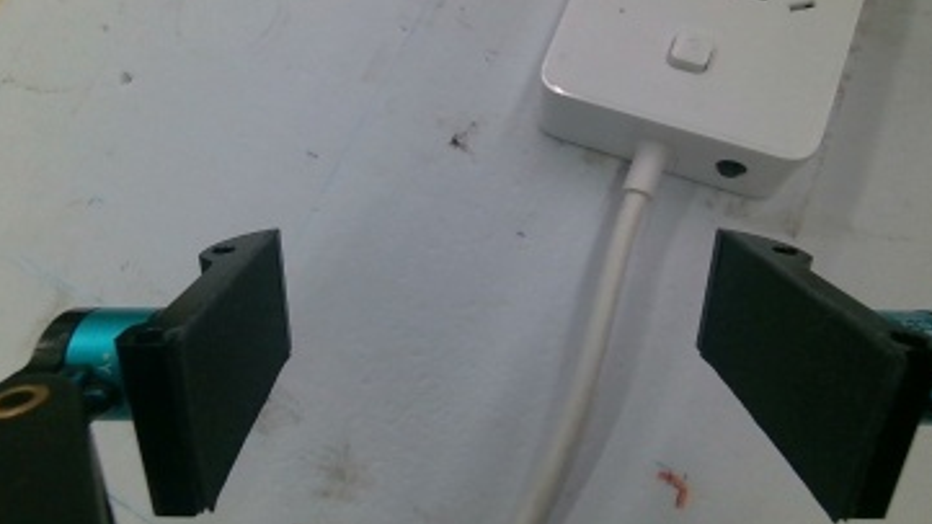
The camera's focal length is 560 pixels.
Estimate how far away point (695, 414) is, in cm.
17.0
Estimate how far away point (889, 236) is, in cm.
17.7
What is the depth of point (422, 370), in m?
0.186
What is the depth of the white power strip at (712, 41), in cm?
16.9
